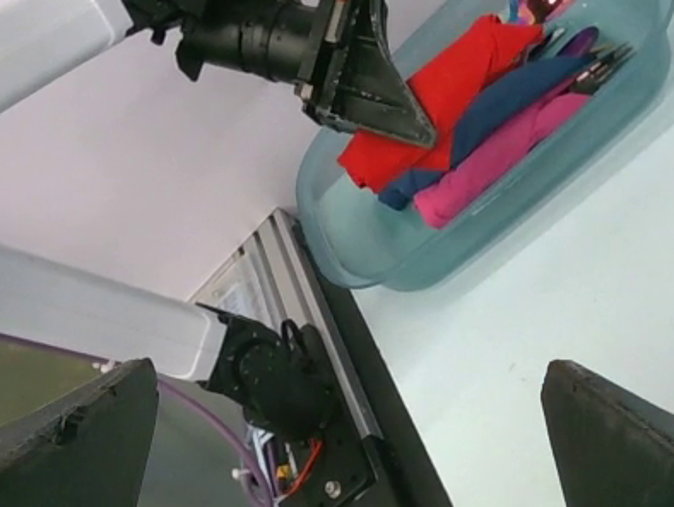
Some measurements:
**Question:** Say which is nearer to the lens: the spot at pixel (445, 487) or the spot at pixel (366, 307).
**Answer:** spot at pixel (445, 487)

**Question:** How long would a straight line from the spot at pixel (348, 249) to the spot at pixel (445, 487) be? [cm] Number only.
**Answer:** 29

**Question:** hey which is further back, the spot at pixel (348, 249) or the spot at pixel (389, 144)
**Answer:** spot at pixel (348, 249)

**Question:** Tell me the distance from the viewpoint to the spot at pixel (505, 156). [cm] Number only.
**Answer:** 59

**Question:** What's the z-distance of the spot at pixel (108, 2) from the camera? [cm] Number only.
**Answer:** 44

**Question:** The spot at pixel (284, 112) — depth? [cm] Number only.
**Answer:** 78

